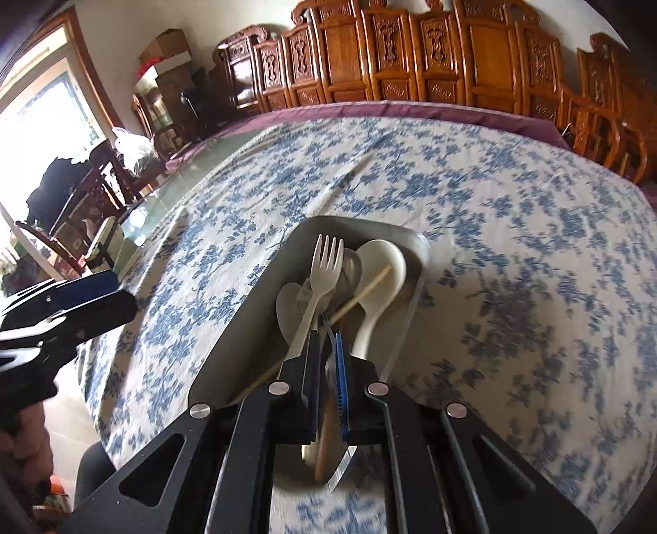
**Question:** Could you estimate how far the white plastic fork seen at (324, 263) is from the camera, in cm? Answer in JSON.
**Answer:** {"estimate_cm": 20.8}

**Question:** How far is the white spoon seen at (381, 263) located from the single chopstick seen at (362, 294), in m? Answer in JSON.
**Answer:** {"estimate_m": 0.032}

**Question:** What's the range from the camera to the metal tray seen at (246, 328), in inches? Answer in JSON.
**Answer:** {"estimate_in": 7.8}

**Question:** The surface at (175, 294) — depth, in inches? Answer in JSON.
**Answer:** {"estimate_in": 11.9}

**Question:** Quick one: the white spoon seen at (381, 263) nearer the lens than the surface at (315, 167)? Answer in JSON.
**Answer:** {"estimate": true}

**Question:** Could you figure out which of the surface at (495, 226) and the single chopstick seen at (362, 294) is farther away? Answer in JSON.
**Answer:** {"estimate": "surface at (495, 226)"}

